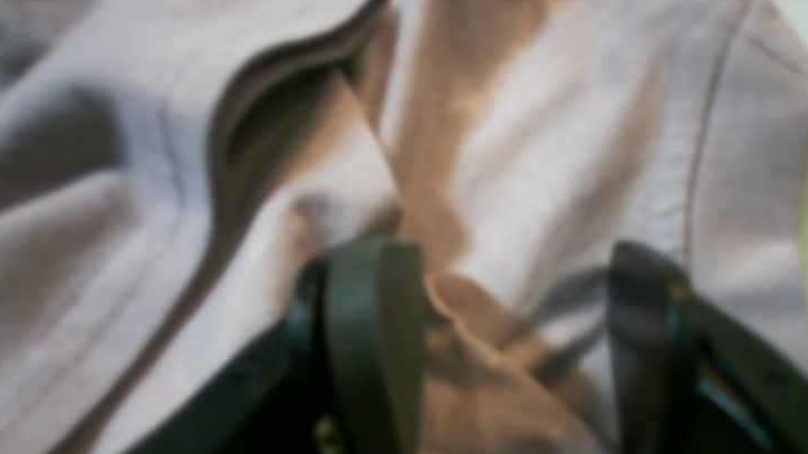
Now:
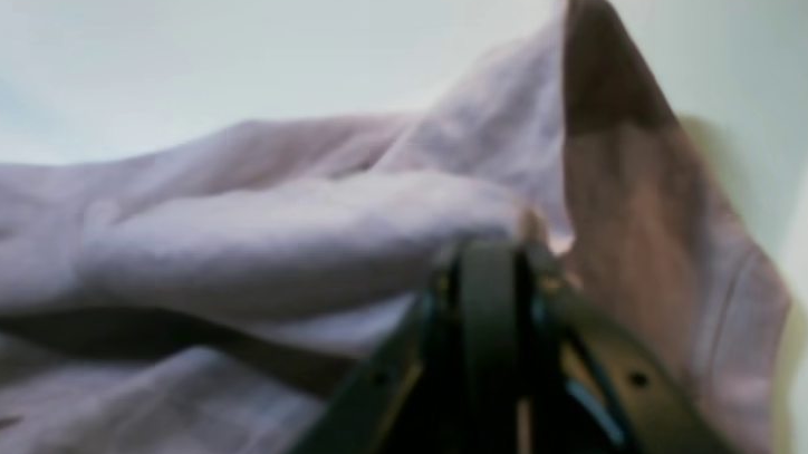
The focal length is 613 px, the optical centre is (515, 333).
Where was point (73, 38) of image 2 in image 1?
out of view
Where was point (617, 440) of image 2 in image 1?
on the gripper
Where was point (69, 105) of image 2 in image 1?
out of view
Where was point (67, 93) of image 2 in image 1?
out of view
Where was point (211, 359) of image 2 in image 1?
out of view
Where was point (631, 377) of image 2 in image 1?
on the gripper
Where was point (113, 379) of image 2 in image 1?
out of view
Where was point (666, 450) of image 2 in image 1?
on the gripper
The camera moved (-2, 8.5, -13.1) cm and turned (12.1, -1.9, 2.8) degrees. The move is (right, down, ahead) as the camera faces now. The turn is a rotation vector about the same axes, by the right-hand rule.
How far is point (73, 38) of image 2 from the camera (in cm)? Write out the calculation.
Same point in image 1: out of view, so can't triangulate
Depth ~ 28.0 cm
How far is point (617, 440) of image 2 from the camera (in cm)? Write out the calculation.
Same point in image 1: it moves with the camera, so can't triangulate
Depth ~ 7.5 cm
